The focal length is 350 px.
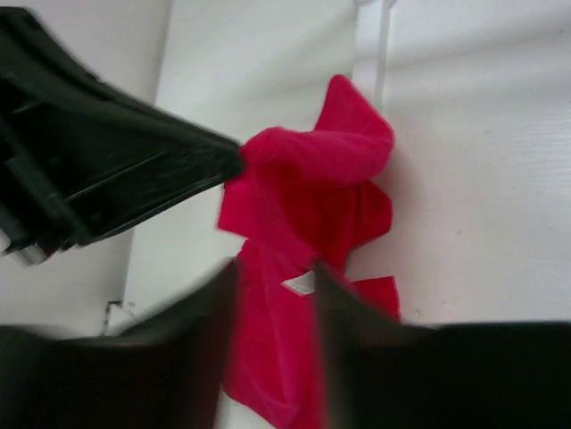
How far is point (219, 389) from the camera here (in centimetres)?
10.7

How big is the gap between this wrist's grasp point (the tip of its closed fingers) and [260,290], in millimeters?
280

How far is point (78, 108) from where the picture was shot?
142 mm

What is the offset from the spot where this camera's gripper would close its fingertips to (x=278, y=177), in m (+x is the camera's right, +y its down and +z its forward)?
(0.001, -0.040, 0.039)

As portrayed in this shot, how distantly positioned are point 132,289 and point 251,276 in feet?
1.36

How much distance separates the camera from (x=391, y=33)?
0.38m

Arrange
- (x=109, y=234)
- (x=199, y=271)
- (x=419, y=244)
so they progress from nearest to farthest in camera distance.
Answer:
(x=109, y=234)
(x=419, y=244)
(x=199, y=271)

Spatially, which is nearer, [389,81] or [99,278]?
[389,81]

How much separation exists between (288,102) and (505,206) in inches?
11.77

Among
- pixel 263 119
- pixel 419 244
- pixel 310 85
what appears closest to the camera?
pixel 419 244

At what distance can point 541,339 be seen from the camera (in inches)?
1.28

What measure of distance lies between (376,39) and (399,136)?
109mm

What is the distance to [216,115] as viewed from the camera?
1.953ft

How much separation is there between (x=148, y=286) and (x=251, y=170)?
1.943 feet

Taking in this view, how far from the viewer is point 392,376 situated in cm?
4.7

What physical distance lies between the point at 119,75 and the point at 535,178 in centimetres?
77.7

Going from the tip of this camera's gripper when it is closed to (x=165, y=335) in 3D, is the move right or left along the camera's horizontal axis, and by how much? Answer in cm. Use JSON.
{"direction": "left", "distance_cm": 1.9}

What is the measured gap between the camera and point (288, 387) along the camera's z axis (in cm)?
37.0

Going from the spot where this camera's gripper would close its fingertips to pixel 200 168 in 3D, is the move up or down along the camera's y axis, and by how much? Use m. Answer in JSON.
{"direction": "up", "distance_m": 0.042}

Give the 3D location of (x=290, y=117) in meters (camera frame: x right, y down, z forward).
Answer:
(0.004, -0.133, 0.472)

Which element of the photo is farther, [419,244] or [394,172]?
[394,172]

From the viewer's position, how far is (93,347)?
0.135 feet

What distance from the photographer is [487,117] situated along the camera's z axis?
30.5cm

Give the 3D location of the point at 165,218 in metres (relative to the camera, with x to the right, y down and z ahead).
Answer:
(-0.232, 0.003, 0.670)

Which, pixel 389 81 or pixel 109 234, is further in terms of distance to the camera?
pixel 389 81

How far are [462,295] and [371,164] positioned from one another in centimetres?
13.9

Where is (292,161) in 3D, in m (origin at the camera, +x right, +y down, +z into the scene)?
(0.003, -0.030, 0.190)
